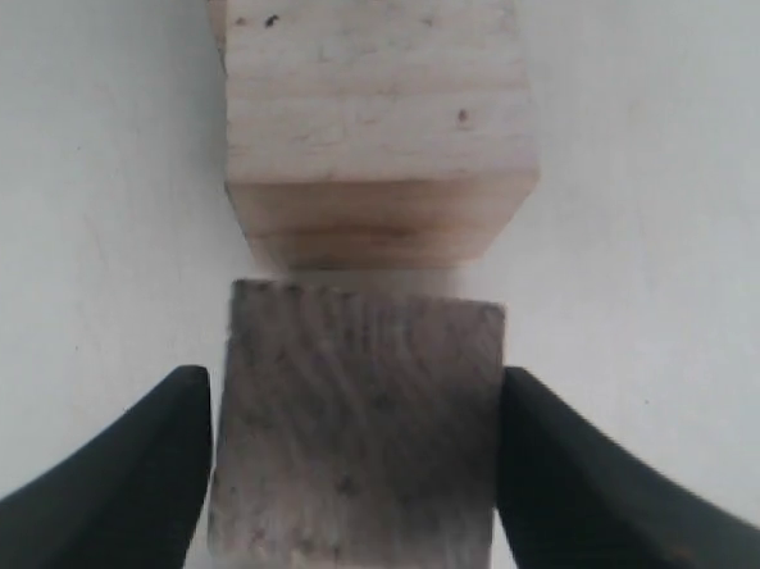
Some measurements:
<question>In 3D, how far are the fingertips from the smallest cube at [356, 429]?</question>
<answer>1.7 centimetres</answer>
